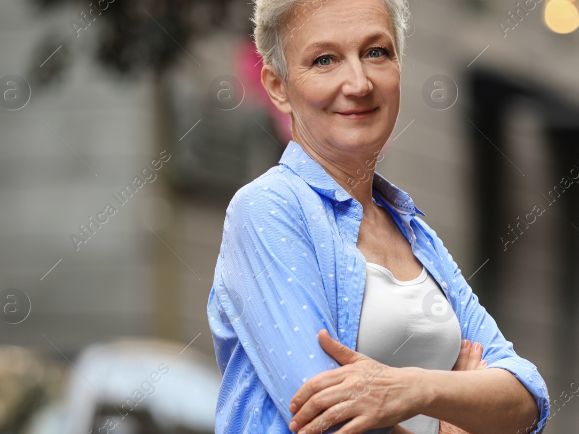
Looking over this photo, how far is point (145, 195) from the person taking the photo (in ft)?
66.8

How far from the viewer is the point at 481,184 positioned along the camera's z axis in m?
28.0

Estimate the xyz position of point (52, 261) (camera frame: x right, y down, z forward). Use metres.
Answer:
(-2.57, 0.48, 21.33)

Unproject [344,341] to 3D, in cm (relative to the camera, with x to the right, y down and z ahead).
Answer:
(10, 23, 363)

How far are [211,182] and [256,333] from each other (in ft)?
58.3

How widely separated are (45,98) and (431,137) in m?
6.09

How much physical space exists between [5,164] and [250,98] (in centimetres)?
429

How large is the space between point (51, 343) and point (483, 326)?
17.0 metres

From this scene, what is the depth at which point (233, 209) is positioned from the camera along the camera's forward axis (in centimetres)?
380

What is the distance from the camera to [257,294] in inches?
142

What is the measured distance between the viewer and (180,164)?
2071cm

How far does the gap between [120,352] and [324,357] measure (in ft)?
27.1

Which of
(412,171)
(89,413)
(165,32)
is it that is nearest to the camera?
(89,413)

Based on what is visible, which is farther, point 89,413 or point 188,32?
point 188,32

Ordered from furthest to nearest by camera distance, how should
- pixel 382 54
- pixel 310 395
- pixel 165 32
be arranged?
pixel 165 32 → pixel 382 54 → pixel 310 395

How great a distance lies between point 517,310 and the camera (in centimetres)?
2846

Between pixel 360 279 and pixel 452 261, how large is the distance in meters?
0.82

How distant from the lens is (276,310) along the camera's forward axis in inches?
140

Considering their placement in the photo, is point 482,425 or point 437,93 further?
point 437,93

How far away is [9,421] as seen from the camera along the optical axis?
1056 centimetres

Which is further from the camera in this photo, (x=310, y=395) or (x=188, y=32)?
(x=188, y=32)

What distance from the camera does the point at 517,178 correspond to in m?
28.9

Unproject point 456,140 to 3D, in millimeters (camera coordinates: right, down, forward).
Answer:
(2259, -1034, 26495)
